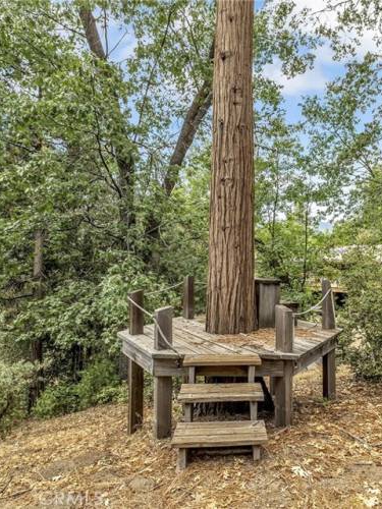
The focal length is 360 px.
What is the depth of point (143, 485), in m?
2.66
